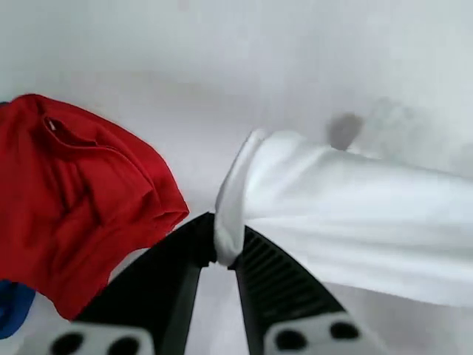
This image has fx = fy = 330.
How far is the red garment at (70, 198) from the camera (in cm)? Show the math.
Actual span ≈ 14.7 cm
Edge pixels: (21, 282), (114, 125)
Span in pixels = √((114 − 21)² + (282 − 125)²) = 182 px
Depth = focal length × actual span ÷ span in pixels = 330 × 14.7 ÷ 182 = 26.7 cm
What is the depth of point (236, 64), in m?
0.30
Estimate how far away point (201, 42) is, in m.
0.31
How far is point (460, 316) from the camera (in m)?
0.28
